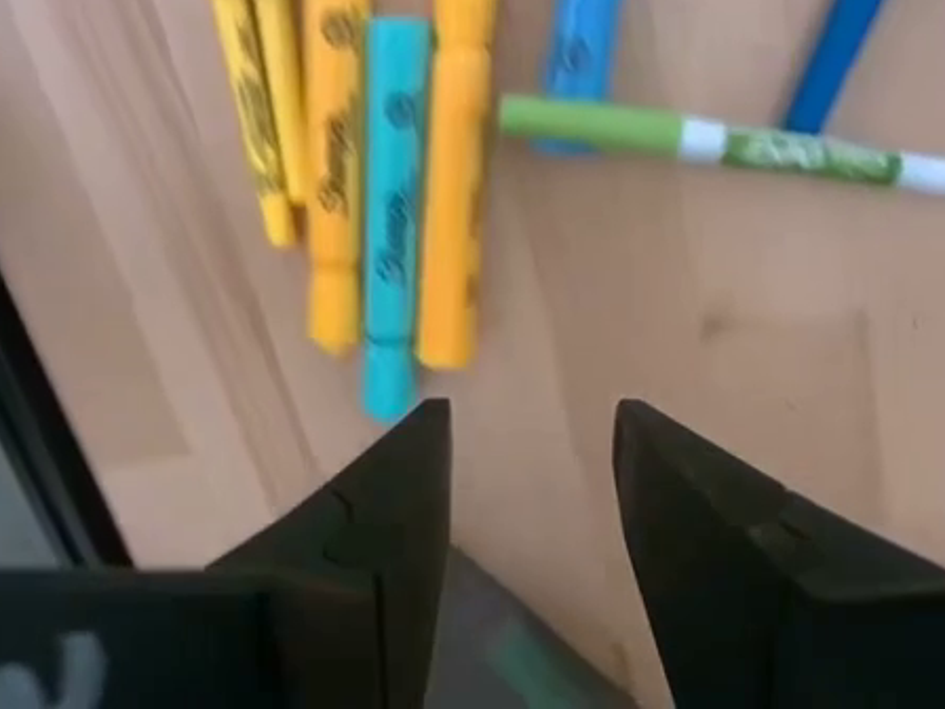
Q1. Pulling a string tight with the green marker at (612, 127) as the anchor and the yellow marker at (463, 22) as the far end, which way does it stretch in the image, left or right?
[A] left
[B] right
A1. A

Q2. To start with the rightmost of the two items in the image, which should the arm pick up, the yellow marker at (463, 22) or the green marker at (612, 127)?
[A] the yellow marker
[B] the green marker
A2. B

